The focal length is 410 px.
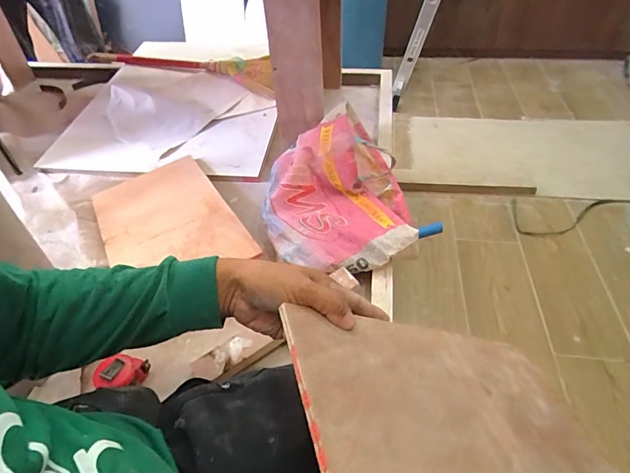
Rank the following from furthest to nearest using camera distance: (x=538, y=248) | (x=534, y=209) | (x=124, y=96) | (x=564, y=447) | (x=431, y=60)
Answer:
(x=431, y=60) → (x=534, y=209) → (x=538, y=248) → (x=124, y=96) → (x=564, y=447)

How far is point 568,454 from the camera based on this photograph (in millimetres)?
480

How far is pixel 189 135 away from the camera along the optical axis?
1116 mm

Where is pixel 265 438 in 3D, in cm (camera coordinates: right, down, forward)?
(-5.1, 20.8, 42.8)

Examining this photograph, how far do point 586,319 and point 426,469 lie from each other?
3.280 feet

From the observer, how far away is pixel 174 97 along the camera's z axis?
125.0 cm

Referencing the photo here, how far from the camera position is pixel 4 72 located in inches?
56.17

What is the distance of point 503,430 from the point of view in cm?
45.0

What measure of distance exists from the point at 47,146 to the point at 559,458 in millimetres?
1376

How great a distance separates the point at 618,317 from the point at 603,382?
0.180m

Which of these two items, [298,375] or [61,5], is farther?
[61,5]

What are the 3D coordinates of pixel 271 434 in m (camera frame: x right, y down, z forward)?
(-0.046, 0.206, 0.431)

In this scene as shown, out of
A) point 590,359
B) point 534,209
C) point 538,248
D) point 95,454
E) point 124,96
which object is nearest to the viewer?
point 95,454

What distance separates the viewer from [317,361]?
14.52 inches

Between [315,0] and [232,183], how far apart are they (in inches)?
17.53

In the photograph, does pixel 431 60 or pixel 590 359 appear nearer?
pixel 590 359

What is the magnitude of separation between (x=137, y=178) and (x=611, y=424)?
124.5cm

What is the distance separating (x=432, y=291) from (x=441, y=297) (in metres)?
0.031

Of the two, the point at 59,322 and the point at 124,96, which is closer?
the point at 59,322

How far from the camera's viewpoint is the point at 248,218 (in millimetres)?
932

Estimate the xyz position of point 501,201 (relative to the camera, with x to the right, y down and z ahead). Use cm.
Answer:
(69.2, -13.0, 153.8)

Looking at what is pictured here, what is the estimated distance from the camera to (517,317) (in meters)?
1.172

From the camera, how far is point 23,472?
232mm
